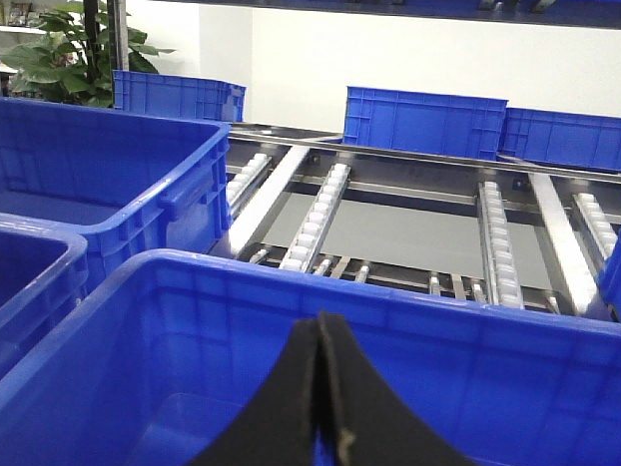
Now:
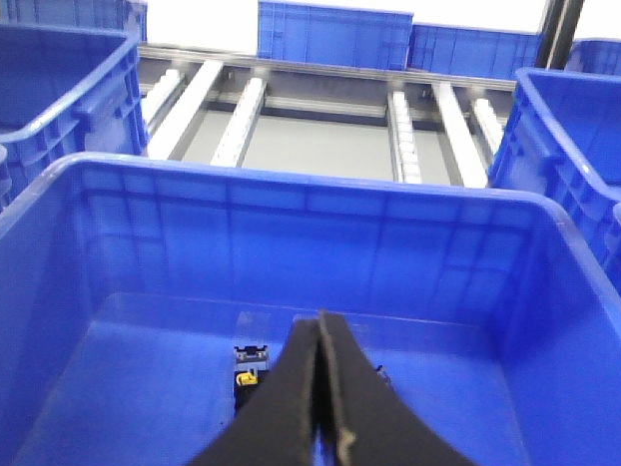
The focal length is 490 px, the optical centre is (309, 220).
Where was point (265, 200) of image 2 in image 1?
[341, 312]
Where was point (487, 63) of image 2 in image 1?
[588, 150]
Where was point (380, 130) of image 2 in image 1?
[470, 220]
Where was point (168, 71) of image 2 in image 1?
[256, 155]
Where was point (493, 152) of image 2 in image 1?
[603, 256]
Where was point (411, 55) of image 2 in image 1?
[503, 140]
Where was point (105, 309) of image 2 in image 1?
[164, 411]
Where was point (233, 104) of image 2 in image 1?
[316, 186]
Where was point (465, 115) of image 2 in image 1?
[567, 209]
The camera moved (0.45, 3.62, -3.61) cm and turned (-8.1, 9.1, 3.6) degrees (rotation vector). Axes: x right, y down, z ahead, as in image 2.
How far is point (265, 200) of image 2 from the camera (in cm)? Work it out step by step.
Same point in image 1: (341, 312)
Lens distortion: small
With the camera's turn undone = (341, 312) rotated by (8.1, -9.1, -3.6) degrees = (267, 242)
Shift in y = 242 - 200 = 42 px
Pixels from centre = 242 - 220 = 22 px
Depth = (focal length × move down - pixels from centre × move ahead) / shift = (490 × 3.62 - 22 × (-3.61)) / 42 = (1773.8 - (-79.42)) / 42 = 1853.22 / 42 = 44.1 cm
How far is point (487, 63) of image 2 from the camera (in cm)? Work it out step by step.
Same point in image 1: (588, 150)
Lens distortion: small
With the camera's turn undone = (588, 150) rotated by (8.1, -9.1, -3.6) degrees = (493, 71)
Shift in y = 71 - 63 = 8 px, too small to triangulate
Depth ≈ 173.9 cm
